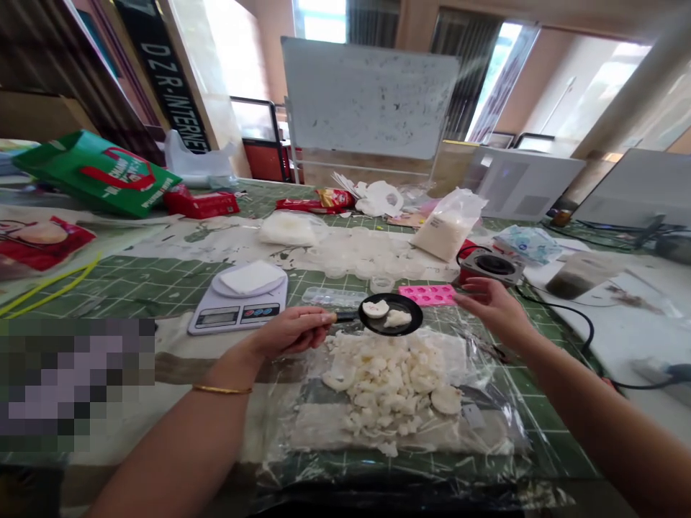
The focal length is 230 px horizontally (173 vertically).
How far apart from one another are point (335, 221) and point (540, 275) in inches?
27.06

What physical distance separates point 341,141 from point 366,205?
1.461 metres

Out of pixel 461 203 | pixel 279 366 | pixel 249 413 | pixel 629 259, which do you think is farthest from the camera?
pixel 629 259

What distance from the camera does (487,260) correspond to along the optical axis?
19.08 inches

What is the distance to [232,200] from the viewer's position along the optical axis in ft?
2.750

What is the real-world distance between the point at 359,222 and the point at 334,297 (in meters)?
0.468

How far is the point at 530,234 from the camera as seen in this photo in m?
0.576

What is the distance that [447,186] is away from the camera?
2351 mm

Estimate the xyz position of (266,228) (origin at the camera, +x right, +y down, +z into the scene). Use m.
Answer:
(-0.206, -0.110, 0.659)

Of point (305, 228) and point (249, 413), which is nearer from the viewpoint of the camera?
point (249, 413)

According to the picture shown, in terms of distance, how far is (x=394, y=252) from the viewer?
62.7cm

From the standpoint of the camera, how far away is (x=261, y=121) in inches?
101.94

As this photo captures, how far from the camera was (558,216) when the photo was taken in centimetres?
91.5

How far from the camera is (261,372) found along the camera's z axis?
33.7 cm

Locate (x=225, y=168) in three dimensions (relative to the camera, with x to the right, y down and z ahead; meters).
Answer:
(-0.539, -0.554, 1.151)

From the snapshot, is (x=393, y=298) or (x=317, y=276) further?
(x=317, y=276)

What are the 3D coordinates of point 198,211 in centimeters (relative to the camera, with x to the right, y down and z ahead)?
(-45.8, -20.0, 80.9)

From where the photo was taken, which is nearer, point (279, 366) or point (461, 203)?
point (279, 366)

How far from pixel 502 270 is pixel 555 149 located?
2.903m

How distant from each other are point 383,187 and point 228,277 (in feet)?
2.597

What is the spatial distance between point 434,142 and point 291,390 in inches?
89.49

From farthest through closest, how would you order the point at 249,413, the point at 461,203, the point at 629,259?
the point at 629,259 → the point at 461,203 → the point at 249,413

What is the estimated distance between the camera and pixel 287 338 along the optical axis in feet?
0.992
